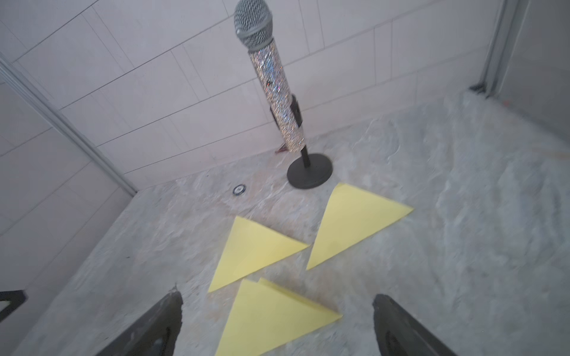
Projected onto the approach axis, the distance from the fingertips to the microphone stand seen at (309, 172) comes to 383 mm.
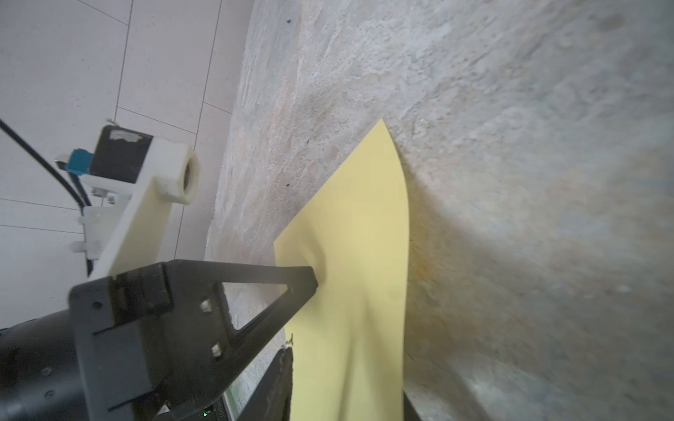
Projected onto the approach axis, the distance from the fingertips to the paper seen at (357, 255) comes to 54 mm.
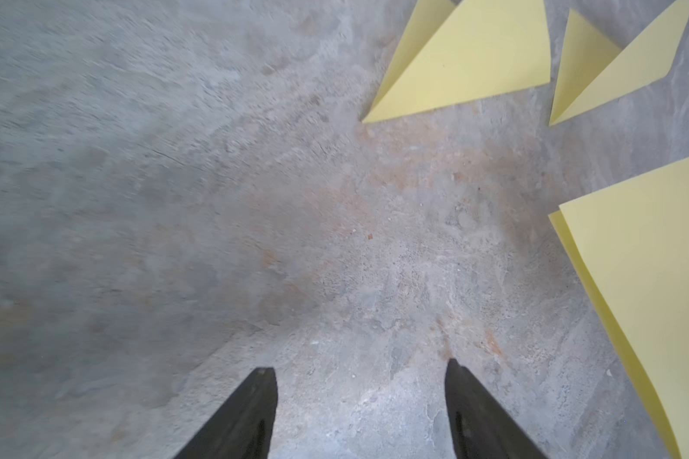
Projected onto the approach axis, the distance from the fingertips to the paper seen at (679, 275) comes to 68 mm.
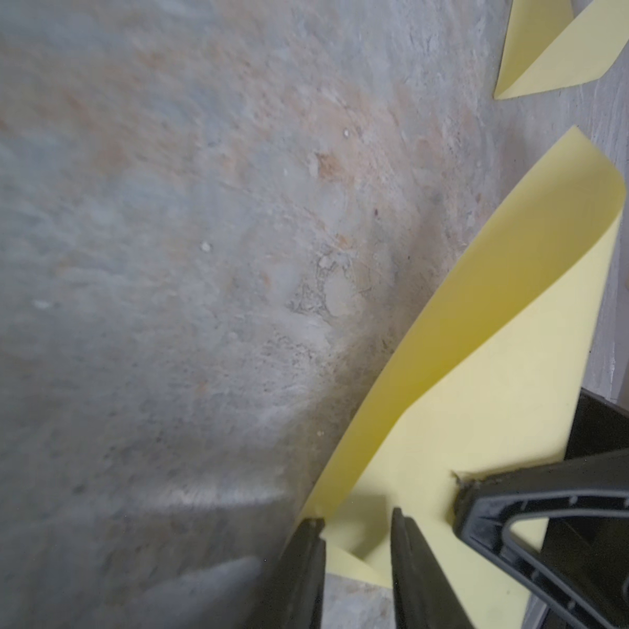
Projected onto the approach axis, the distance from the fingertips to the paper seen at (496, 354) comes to 24 mm.
